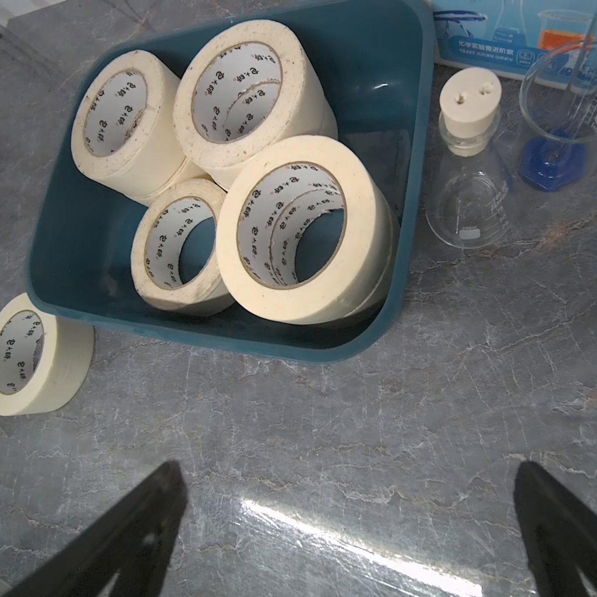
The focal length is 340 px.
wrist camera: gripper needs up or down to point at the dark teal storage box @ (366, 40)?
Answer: Up, in the image.
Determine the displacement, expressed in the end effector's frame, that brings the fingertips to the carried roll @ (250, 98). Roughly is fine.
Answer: Shift 9 cm left, 10 cm up and 28 cm forward.
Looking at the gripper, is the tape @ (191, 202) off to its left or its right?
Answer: Confirmed: left.
